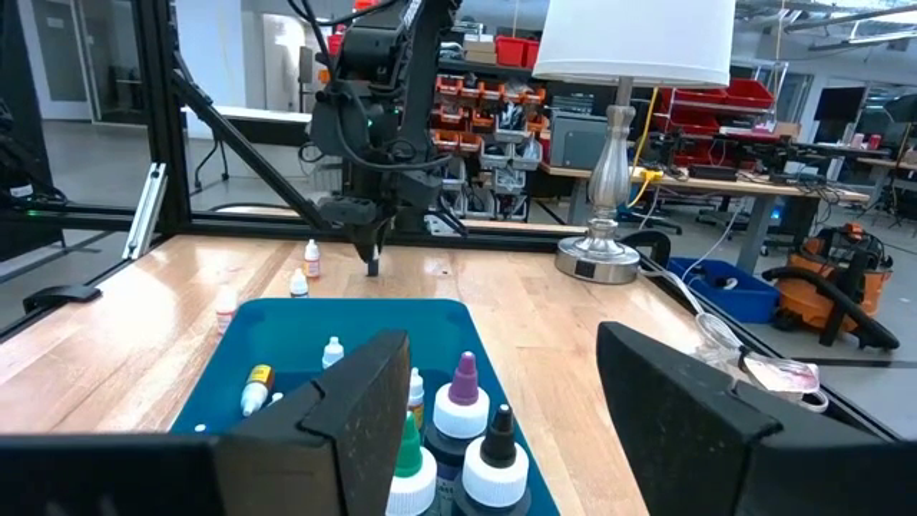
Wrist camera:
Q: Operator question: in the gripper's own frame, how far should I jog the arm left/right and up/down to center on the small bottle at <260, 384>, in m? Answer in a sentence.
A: To center the small bottle at <260, 384> on the tool axis, the gripper moves 0.163 metres left and 0.159 metres down.
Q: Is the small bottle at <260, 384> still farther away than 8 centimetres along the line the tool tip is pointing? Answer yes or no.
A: yes
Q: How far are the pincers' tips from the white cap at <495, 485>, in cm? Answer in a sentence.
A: From the end effector fingertips to the white cap at <495, 485> it is 10.8 centimetres.
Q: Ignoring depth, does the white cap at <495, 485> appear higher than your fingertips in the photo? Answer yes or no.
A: No.
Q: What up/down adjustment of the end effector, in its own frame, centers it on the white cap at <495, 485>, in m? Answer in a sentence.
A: The gripper's vertical error to the white cap at <495, 485>, expressed in its own frame, is 0.096 metres down.
